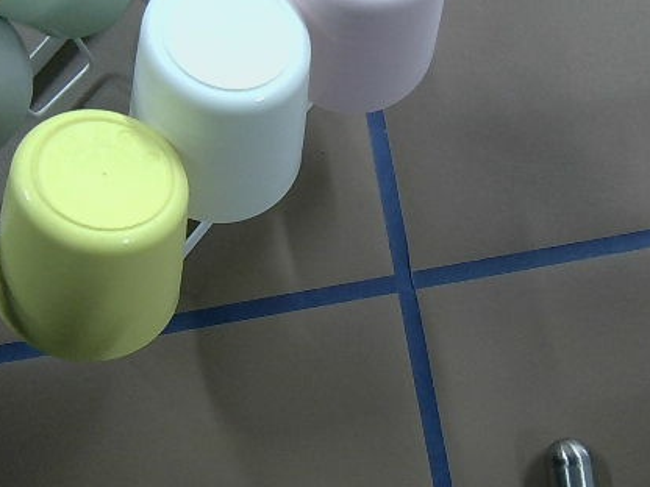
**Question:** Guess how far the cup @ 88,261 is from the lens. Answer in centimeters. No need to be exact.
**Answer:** About 24 cm.

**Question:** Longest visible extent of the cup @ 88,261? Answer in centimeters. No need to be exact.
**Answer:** About 10 cm.

